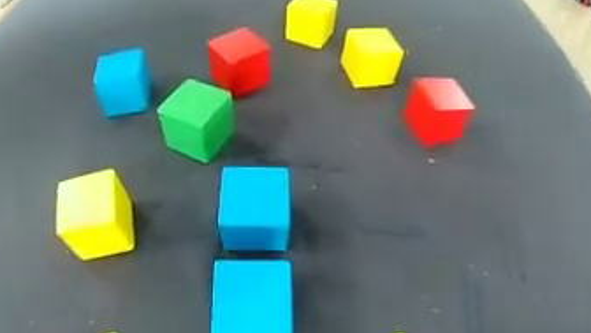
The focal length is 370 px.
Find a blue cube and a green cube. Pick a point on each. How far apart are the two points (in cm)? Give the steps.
Blue cube: at (252, 291), depth ≈ 14.0 cm
Green cube: at (197, 115), depth ≈ 18.7 cm
Gap in the image plane ≈ 8.6 cm
Depth gap = 18.7 − 14.0 = 4.7 cm
Straight-line distance = √(gap in the image plane² + depth gap²) = √(8.6² + 4.7²) = 9.8 cm
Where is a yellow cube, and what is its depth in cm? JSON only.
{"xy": [92, 203], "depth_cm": 15.7}
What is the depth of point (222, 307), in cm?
13.6
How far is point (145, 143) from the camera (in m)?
0.21
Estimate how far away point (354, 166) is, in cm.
20.9
